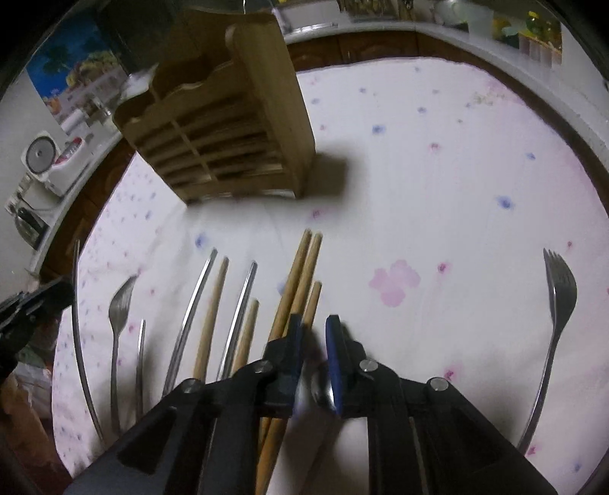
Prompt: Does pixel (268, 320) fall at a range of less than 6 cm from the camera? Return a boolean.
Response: False

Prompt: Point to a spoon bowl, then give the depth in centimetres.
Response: (322, 388), 11 cm

